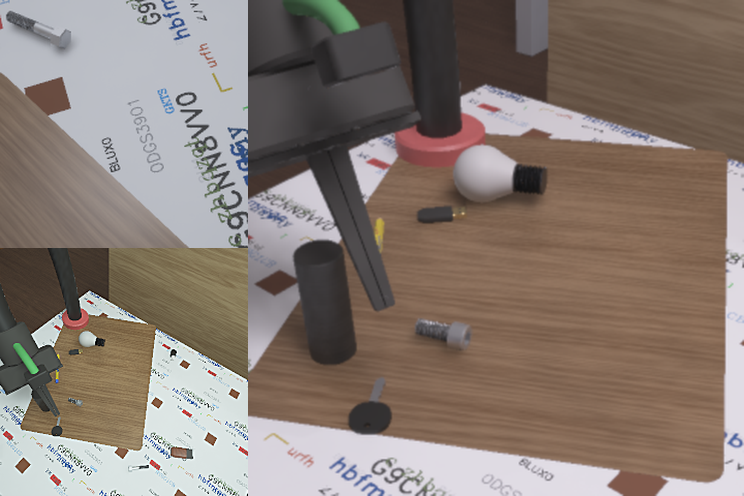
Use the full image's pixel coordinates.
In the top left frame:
(1) How far is pixel (25, 45) from where the picture was taken? Report lengths in cm. Tell me briefly.
Solution: Along the camera's viewing axis, pixel (25, 45) is 29.3 centimeters out.
(2) Pixel (36, 47) from pixel (92, 178), distance? Report lengths in cm. Use a full sentence.
Solution: The direct distance between pixel (36, 47) and pixel (92, 178) works out to 10.8 centimeters.
(3) Estimate how far from the lens pixel (92, 178) is. Report lengths in cm. Use a full sentence.
Solution: The distance from the camera to pixel (92, 178) comes out to 23.8 centimeters.
(4) how much further back is pixel (5, 7) compared to pixel (55, 210)
Report lengths in cm. Use a full sentence.
Solution: Pixel (5, 7) sits deeper in the scene than pixel (55, 210), by 8.1 centimeters.
(5) If I'm looking through this camera, how far away is pixel (131, 11)? Report lengths in cm. Use a full sentence.
Solution: The distance from the camera to pixel (131, 11) comes out to 29.7 centimeters.
(6) Depth estimate for pixel (36, 47), please. Report lengths in cm. Tell me briefly.
Solution: The depth of pixel (36, 47) is 29.1 centimeters.
